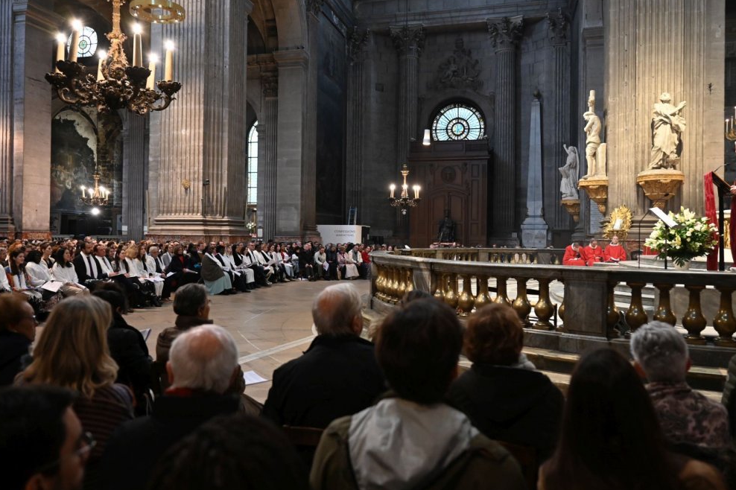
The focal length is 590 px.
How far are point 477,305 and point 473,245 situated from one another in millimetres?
21254

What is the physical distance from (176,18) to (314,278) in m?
10.3

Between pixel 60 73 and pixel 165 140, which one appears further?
pixel 165 140

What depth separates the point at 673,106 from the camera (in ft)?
40.7

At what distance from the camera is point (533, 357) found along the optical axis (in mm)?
5212

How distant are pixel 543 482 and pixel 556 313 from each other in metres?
4.46

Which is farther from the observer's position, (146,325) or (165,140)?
(165,140)

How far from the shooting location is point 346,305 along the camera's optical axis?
3.01 meters

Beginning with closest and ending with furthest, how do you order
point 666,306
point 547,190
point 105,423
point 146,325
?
point 105,423 < point 666,306 < point 146,325 < point 547,190

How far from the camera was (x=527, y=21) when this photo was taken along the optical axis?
26.4 metres

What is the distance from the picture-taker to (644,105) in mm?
12785

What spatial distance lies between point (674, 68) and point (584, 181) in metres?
2.97

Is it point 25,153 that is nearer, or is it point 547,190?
point 25,153

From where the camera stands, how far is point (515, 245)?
26.1 metres

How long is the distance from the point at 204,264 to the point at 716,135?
11516mm

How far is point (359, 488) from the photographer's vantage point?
1563mm

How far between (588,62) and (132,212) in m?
19.5

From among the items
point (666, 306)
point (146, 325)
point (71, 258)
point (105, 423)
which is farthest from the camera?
point (71, 258)

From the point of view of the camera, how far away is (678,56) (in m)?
12.5

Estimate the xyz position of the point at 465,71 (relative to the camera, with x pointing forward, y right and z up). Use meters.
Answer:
(27.82, 4.62, 8.20)

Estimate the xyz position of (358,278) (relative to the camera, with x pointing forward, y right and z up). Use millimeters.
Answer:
(21329, -346, -1191)

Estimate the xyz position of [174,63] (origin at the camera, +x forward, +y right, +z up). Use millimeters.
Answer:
(15174, -5055, 4741)

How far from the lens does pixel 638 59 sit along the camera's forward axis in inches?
503
